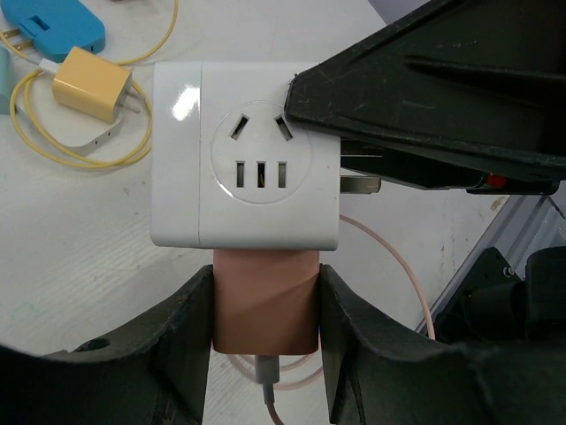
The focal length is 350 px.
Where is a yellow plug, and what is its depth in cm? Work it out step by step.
Pixel: (91, 84)
Edges: (88, 113), (110, 62)
Size in pixels = √((110 − 88)² + (113 − 62)²) = 56 px
Actual size ≈ 4.3 cm
Depth = focal length × actual size / size in pixels = 350 × 4.3 / 56 = 26.9 cm
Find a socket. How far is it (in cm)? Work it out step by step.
Pixel: (244, 179)
Edges: (152, 154), (339, 157)
Size in pixels = √((339 − 152)² + (157 − 154)²) = 187 px
Actual size ≈ 5.6 cm
Depth = focal length × actual size / size in pixels = 350 × 5.6 / 187 = 10.5 cm
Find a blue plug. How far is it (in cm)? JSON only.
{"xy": [57, 26], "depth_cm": 28.3}
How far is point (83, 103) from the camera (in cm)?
25.3
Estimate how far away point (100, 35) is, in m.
0.297
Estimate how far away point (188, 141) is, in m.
0.103
